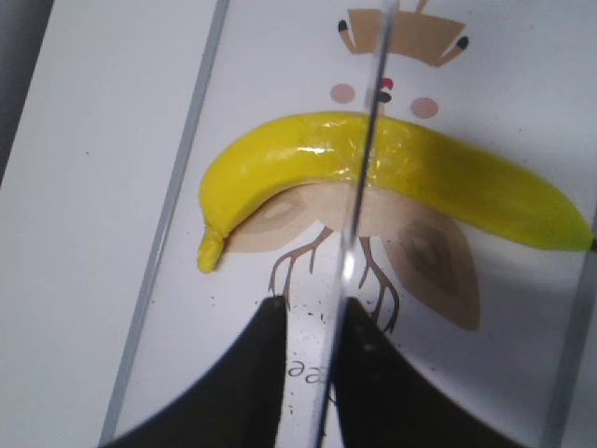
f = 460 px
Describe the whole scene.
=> A shiny yellow banana lies on a white surface printed with a brown and pink cartoon design and grey lines. A blurry pale rod-like shape runs up through the view in front of it, and dark, out-of-focus parts show at the bottom edge.
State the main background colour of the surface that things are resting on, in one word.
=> White
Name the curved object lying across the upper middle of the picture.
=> A yellow banana
Order pixel (270, 49) and pixel (572, 292) by distance to the camera: which is closest?
=> Pixel (572, 292)
which one closer to camera, the banana at (392, 182) or pixel (163, 131)?
=> The banana at (392, 182)
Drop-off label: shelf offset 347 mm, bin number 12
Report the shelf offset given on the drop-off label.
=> The shelf offset is 347 mm.
